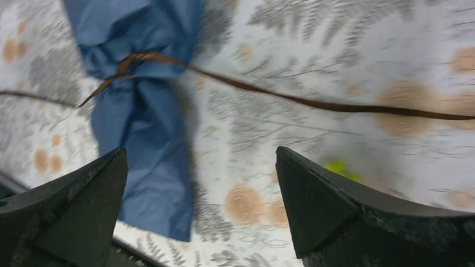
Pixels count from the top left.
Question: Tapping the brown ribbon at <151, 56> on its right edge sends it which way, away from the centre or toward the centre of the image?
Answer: away from the centre

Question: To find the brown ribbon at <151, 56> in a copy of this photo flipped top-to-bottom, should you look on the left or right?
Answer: left

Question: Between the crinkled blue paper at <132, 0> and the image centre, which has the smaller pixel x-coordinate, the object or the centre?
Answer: the object

